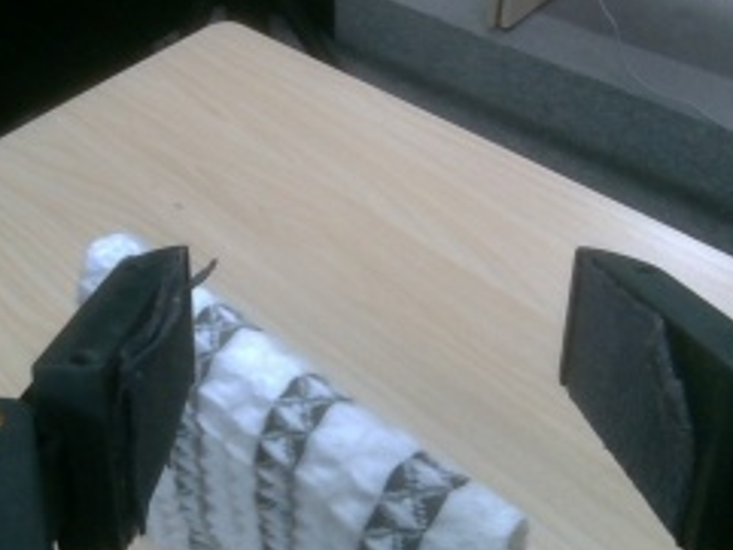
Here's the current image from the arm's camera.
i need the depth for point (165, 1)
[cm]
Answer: 138.9
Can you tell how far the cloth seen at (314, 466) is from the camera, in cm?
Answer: 15.5
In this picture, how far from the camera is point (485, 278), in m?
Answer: 0.436
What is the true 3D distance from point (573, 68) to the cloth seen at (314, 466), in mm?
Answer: 1668
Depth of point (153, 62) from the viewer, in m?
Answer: 0.605
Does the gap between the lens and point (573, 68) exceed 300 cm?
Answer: No.
